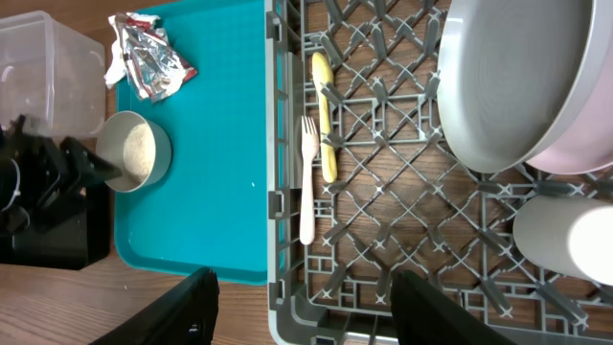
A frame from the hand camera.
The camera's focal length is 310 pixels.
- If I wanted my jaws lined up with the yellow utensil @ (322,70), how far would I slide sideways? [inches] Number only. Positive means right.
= 0.8
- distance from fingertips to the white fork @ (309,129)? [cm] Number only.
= 29.7
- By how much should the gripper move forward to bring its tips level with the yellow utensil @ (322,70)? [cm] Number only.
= 31.4
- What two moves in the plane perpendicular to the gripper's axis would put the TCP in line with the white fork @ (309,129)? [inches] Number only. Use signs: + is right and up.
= (0.2, -1.6)
